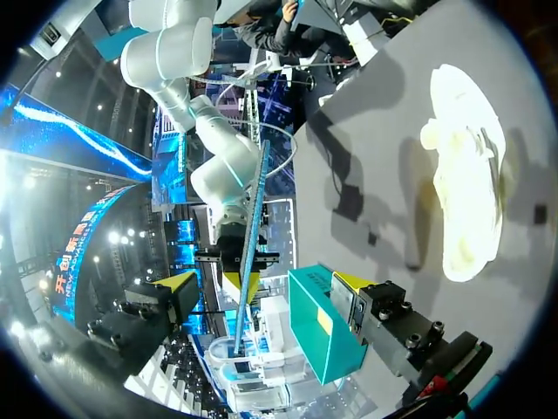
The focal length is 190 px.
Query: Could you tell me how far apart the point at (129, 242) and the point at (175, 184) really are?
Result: approximately 4.23 metres
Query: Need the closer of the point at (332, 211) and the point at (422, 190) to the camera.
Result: the point at (422, 190)
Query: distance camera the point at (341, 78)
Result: approximately 1.43 metres
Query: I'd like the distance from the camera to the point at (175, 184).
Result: approximately 2.20 metres
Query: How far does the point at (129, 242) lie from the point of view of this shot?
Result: approximately 4.49 metres
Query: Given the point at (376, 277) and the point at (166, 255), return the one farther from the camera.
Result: the point at (166, 255)
